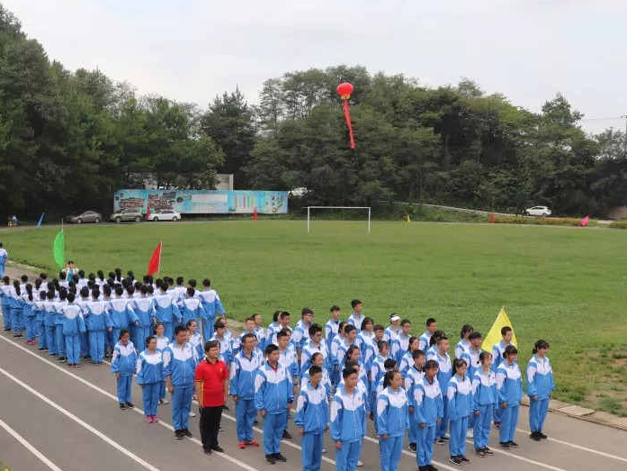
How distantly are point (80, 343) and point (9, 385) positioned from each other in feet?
5.91

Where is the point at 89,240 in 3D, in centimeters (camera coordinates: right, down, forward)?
(-1188, 29, 3621)

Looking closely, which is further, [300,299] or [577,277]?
[577,277]

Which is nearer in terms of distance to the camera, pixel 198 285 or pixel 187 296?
pixel 187 296

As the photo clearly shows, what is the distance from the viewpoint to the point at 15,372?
12140mm

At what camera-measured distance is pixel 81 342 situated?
42.8ft

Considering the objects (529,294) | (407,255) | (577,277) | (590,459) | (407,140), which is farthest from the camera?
(407,140)

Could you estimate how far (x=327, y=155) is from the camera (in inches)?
2594

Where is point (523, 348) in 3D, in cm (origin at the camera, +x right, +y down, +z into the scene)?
(425, 228, 1397)

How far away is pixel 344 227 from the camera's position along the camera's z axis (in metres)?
52.5

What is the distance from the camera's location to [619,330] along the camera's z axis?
637 inches

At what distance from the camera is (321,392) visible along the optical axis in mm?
7800

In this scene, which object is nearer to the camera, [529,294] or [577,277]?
[529,294]

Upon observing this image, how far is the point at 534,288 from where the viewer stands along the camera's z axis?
21.9m

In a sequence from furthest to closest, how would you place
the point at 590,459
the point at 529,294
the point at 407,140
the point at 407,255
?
1. the point at 407,140
2. the point at 407,255
3. the point at 529,294
4. the point at 590,459

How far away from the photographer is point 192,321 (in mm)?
10110

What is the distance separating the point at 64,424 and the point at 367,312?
938cm

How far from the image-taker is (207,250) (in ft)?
105

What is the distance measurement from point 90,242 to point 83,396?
25685 mm

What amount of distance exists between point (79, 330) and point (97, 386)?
1525mm

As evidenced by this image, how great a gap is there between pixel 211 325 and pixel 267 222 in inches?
1670

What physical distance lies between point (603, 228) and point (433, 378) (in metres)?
55.8

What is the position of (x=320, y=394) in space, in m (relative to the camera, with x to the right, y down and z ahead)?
(0.08, 1.80, 7.78)
